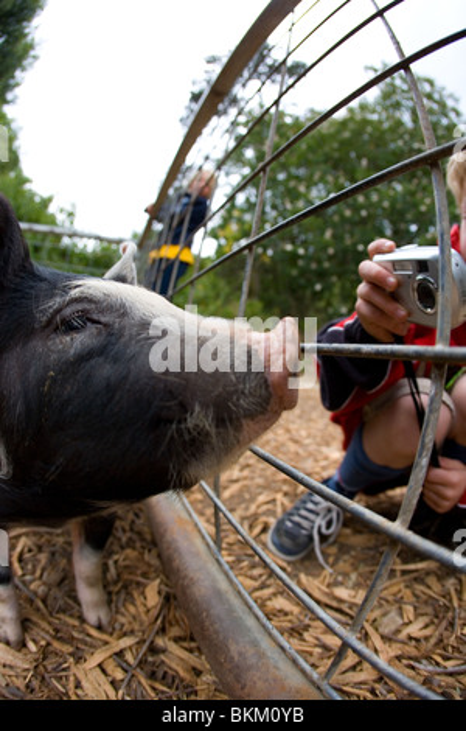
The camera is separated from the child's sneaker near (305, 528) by 97 cm.
